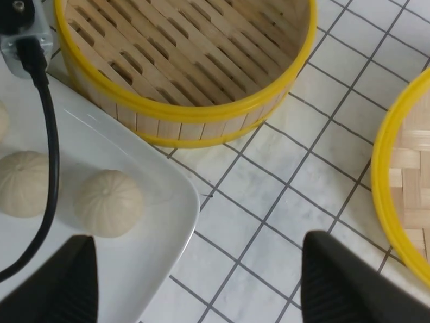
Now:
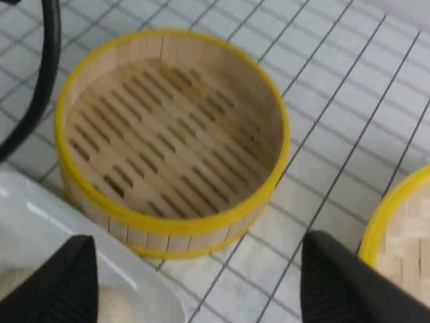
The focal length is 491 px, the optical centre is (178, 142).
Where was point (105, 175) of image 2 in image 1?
[111, 61]
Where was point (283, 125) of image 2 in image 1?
[309, 11]
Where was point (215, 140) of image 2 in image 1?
[233, 25]
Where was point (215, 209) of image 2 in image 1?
[231, 98]
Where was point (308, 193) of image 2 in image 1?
[332, 83]
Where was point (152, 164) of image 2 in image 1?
[162, 50]
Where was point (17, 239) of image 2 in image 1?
[22, 126]
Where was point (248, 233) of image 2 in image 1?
[265, 123]
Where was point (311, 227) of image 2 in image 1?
[332, 119]
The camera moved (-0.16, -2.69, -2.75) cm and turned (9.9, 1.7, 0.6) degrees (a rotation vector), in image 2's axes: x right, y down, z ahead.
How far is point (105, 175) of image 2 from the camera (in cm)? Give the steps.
In image 1: (111, 61)
Lens distortion: small
Corrected for the turn = (111, 61) rotated by (-9.9, -1.7, -0.6) degrees = (97, 147)
Disparity in y = 147 - 175 = -28 px
Pixels from centre = 147 - 142 = 5 px
Depth = (focal length * move down - pixels from centre * move ahead) / disparity = (491 * (-2.69) - 5 * (-2.75)) / (-28) = (-1320.79 - (-13.75)) / (-28) = -1307.04 / (-28) = 46.7 cm
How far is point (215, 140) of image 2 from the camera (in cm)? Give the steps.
In image 1: (233, 25)
Lens distortion: small
Corrected for the turn = (233, 25) rotated by (-9.9, -1.7, -0.6) degrees = (216, 112)
Disparity in y = 112 - 140 = -28 px
Pixels from centre = 112 - 142 = -30 px
Depth = (focal length * move down - pixels from centre * move ahead) / disparity = (491 * (-2.69) - (-30) * (-2.75)) / (-28) = (-1320.79 - 82.5) / (-28) = -1403.29 / (-28) = 50.1 cm
